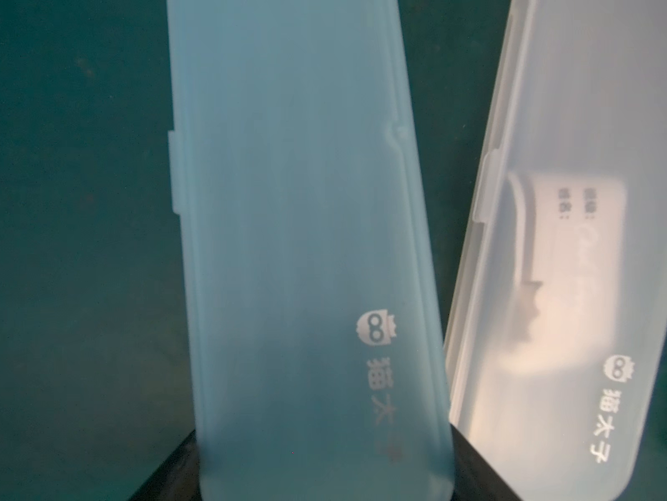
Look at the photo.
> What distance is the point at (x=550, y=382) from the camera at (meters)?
0.108 meters
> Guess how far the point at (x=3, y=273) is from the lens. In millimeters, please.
114 millimeters
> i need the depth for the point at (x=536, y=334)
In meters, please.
0.107 meters
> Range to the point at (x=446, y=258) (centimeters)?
11.7 centimeters
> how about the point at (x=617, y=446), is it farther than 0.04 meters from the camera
Yes
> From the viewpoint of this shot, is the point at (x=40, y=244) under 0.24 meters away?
Yes
